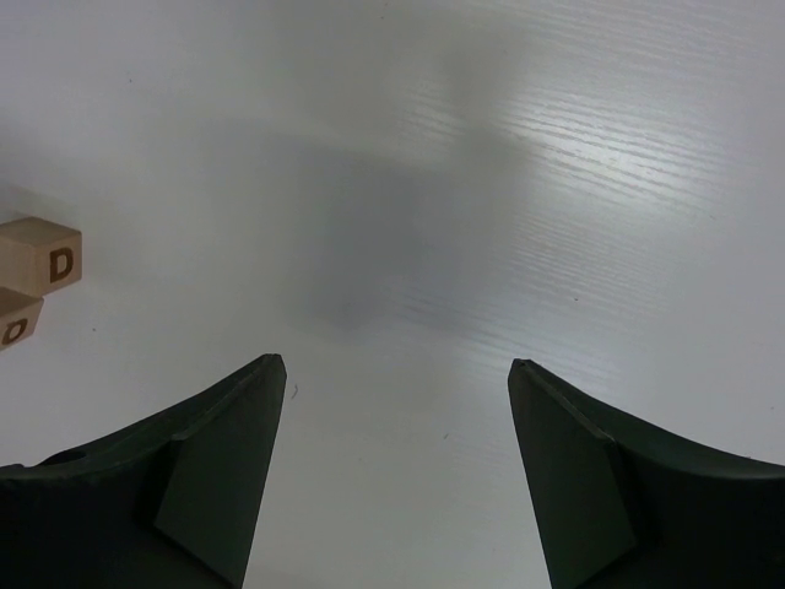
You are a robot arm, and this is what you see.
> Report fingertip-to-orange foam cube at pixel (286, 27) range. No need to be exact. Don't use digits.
no orange foam cube in this image
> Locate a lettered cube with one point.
(39, 252)
